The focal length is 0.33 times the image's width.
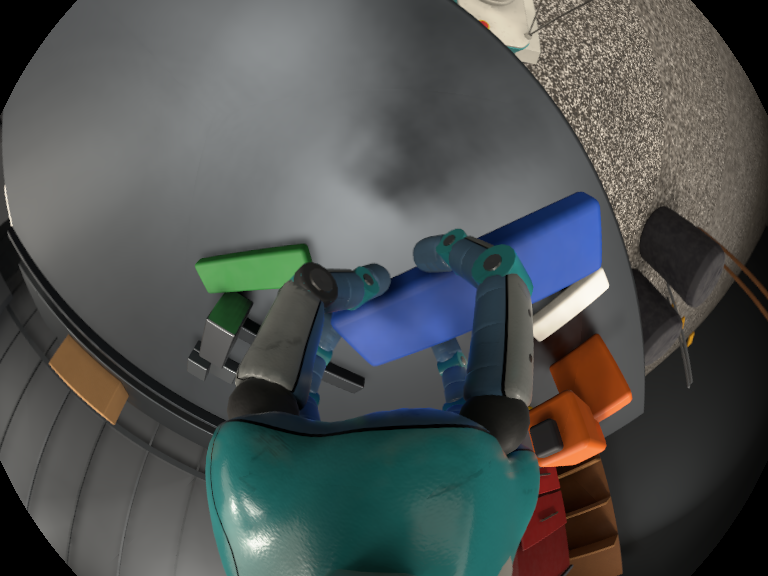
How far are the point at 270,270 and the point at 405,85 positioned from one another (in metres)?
0.211

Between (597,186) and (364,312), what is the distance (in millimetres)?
269

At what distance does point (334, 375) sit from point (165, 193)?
1.079 feet

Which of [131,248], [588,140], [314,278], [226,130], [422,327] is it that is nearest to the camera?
[314,278]

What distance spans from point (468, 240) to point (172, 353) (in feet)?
1.938

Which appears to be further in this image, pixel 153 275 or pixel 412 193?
pixel 153 275

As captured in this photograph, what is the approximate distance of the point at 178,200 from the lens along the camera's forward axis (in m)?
0.205

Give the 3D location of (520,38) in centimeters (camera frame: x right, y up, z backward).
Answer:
(43.3, 79.1, -43.5)

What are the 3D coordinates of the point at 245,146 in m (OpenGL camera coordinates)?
(-0.124, 0.127, -0.179)

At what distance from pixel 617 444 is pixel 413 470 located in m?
4.742

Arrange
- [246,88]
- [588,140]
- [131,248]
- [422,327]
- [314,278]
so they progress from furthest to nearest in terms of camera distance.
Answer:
[588,140] → [131,248] → [246,88] → [422,327] → [314,278]

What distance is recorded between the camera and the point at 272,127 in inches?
6.73

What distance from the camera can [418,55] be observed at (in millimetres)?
135

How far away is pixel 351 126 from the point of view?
6.85 inches

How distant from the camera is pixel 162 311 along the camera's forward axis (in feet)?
1.036

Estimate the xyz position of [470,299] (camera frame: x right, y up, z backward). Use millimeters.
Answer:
(41, -5, -115)

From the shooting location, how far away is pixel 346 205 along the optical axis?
0.217 meters

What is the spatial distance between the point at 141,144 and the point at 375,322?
0.325m

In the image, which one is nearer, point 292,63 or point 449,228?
point 292,63

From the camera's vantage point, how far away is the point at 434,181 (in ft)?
0.660

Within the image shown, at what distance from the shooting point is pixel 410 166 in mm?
194

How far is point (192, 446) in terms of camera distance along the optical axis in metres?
1.554
